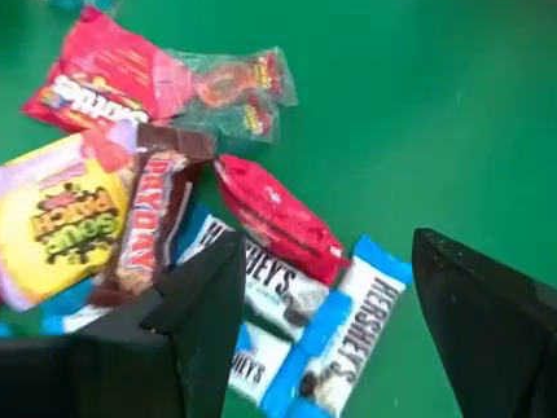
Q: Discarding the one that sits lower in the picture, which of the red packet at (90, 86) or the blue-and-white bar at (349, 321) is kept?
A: The red packet
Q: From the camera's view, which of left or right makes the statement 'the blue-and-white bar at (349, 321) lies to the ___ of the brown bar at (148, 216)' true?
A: Right
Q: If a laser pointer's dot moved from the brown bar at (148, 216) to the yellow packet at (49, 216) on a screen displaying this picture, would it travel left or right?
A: Left
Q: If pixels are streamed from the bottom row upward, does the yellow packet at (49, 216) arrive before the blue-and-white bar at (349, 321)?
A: No
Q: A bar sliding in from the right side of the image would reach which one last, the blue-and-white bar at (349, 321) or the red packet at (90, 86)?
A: The red packet
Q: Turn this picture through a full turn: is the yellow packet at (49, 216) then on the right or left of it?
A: Left
